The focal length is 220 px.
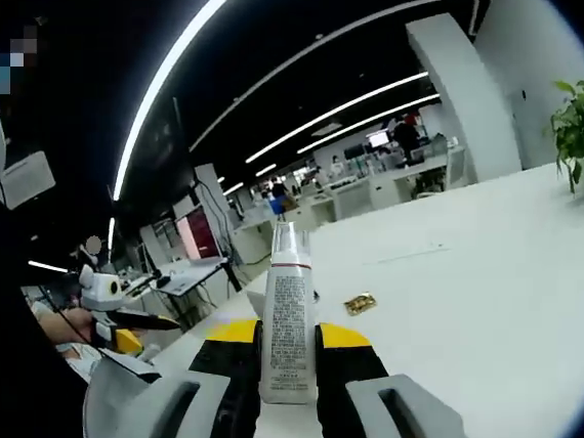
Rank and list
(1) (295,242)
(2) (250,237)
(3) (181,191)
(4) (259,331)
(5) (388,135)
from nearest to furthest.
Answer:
(4) (259,331), (1) (295,242), (3) (181,191), (2) (250,237), (5) (388,135)

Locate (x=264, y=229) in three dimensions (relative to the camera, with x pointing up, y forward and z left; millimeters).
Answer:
(-207, 4132, 519)

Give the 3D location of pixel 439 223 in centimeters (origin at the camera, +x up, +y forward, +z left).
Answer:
(-1.3, 61.7, -50.1)

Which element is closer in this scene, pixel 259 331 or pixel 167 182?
pixel 259 331

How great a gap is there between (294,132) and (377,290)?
5.34m

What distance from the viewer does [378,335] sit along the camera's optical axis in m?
0.32

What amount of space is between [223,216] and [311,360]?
4.71 m

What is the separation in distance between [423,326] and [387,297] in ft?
0.43

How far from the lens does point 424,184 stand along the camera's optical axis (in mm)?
3227

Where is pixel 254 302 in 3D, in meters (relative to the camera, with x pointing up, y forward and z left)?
(-0.101, 0.245, 0.045)

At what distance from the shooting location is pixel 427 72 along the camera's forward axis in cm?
212.2

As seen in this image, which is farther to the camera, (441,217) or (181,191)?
(181,191)

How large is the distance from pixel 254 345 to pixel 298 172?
562.3 cm

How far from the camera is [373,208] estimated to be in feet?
6.97

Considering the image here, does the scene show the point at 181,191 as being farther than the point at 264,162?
No

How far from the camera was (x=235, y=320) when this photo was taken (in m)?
0.58

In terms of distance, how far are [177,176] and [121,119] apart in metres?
2.49

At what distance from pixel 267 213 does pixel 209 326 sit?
309.2 cm

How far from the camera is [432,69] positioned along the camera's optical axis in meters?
1.82

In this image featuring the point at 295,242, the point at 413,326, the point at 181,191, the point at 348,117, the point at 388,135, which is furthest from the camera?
the point at 348,117

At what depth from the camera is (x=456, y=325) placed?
0.23 metres

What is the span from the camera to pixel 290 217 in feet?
10.28

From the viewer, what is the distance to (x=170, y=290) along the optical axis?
748mm
